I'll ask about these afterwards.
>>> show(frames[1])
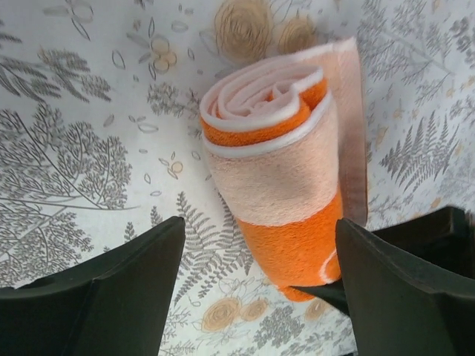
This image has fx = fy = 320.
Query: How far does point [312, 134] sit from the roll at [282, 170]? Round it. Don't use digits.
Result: two centimetres
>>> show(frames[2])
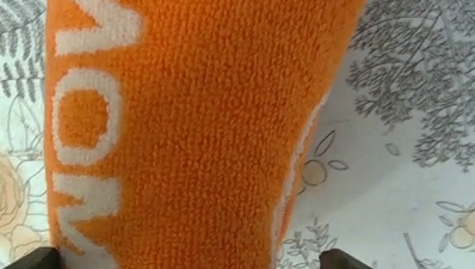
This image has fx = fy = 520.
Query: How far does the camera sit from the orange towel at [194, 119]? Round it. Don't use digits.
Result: twelve centimetres
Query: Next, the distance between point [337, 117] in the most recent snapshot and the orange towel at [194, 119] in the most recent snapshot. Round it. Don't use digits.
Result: eight centimetres
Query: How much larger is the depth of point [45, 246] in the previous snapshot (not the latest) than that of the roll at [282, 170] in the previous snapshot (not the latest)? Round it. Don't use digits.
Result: three centimetres
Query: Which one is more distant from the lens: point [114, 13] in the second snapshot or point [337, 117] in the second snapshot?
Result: point [337, 117] in the second snapshot
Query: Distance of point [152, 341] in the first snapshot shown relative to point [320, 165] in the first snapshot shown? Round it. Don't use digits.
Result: eleven centimetres
